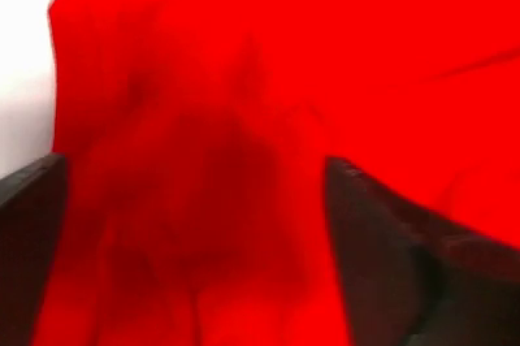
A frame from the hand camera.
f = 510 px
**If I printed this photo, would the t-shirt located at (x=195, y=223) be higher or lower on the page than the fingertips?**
Lower.

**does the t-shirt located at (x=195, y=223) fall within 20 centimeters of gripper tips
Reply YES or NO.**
YES.

